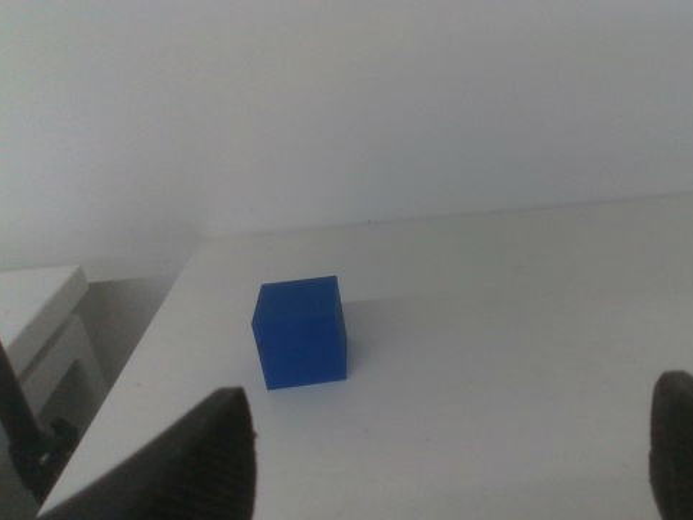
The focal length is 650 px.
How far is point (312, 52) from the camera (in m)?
0.568
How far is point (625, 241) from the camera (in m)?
0.567
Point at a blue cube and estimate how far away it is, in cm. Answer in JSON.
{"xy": [298, 322], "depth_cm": 39.7}
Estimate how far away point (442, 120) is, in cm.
59.9
